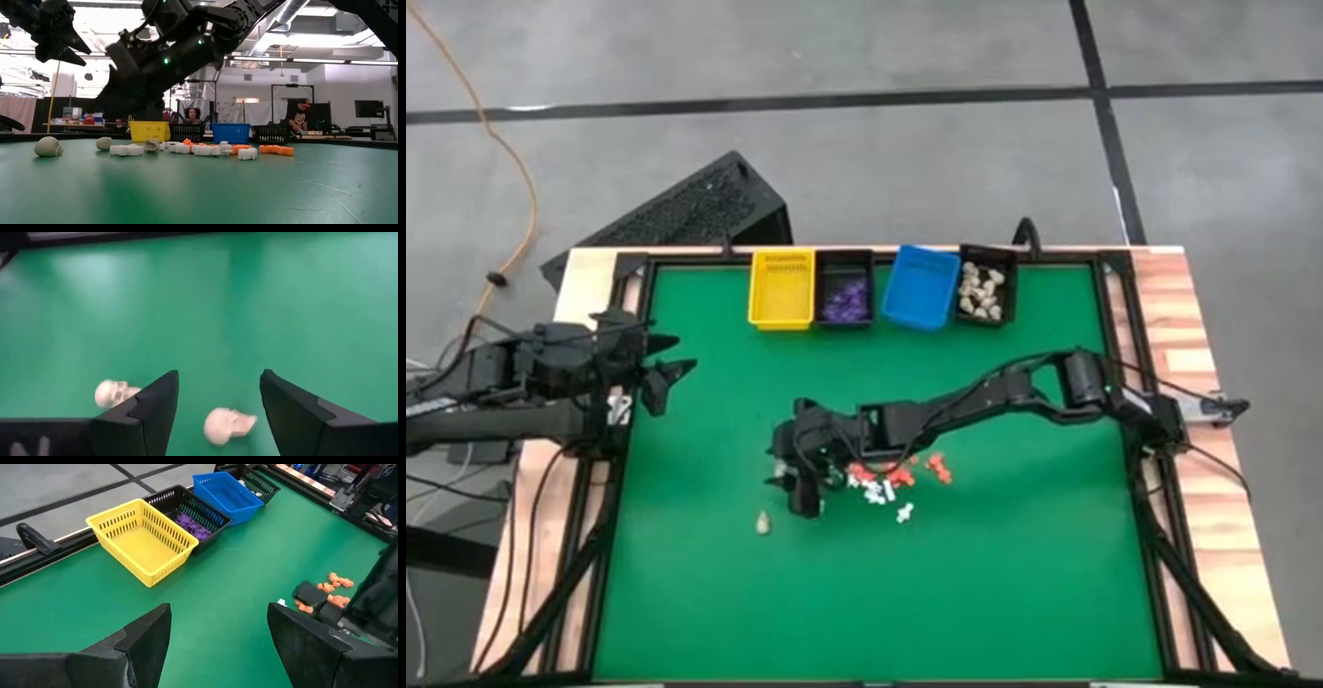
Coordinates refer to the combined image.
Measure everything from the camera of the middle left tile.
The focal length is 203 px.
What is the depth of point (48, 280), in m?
0.254
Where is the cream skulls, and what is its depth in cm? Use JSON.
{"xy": [227, 423], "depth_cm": 13.1}
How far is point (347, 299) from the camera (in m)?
0.196
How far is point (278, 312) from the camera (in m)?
0.193
